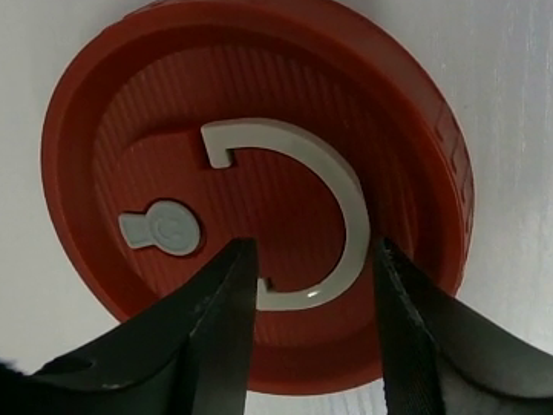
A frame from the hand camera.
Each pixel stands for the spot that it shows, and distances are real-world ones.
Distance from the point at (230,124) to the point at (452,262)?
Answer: Somewhere around 0.062m.
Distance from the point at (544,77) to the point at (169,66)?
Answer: Somewhere around 0.087m.
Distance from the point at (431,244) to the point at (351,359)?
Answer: Somewhere around 0.046m.
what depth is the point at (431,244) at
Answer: I'd estimate 0.142m.
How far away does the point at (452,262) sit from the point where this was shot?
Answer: Its depth is about 0.140m.
